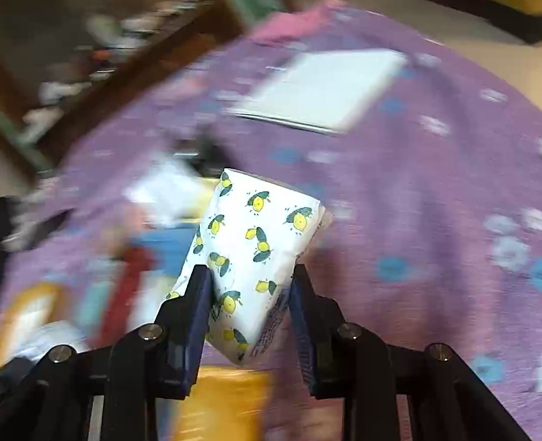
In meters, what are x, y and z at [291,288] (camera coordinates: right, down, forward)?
(0.007, 0.025, 0.110)

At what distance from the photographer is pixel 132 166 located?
44.1 centimetres

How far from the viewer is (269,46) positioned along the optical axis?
552 mm

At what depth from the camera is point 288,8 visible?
3.684 ft

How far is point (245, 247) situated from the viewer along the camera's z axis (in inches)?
4.60

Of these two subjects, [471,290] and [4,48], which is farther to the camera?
[4,48]

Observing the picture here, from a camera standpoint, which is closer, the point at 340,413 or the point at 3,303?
the point at 340,413

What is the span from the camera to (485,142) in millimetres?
205

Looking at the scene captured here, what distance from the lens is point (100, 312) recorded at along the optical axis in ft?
0.792

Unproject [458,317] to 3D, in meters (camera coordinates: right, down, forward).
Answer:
(0.111, 0.059, 0.152)

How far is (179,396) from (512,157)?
0.850ft

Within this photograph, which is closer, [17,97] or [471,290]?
[471,290]

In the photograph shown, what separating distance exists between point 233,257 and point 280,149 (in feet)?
0.746

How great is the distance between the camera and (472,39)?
1.575 meters

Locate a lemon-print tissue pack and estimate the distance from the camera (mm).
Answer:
(253,250), 114 mm

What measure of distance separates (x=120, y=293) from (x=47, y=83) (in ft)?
4.674

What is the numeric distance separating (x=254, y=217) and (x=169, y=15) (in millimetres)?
1327

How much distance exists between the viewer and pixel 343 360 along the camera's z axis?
7.5cm
